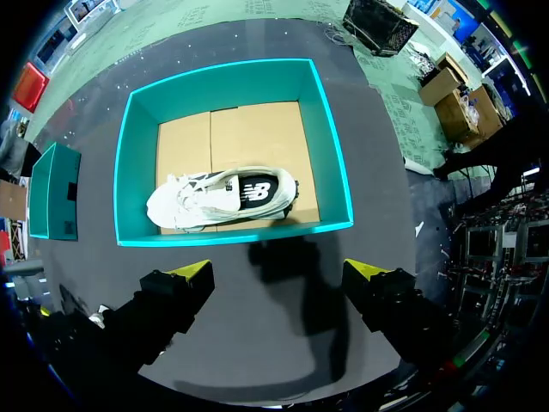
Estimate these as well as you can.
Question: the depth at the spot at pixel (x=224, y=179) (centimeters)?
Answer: 27.9 centimeters

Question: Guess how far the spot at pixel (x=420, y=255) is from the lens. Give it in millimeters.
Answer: 1167 millimeters

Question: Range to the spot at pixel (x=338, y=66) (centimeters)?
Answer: 124.7 centimeters

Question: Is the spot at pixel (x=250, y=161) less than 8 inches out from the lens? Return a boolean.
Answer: false

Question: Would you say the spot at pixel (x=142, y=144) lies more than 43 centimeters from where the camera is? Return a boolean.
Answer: false

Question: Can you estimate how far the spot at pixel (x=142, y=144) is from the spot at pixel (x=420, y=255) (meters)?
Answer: 1.870 meters

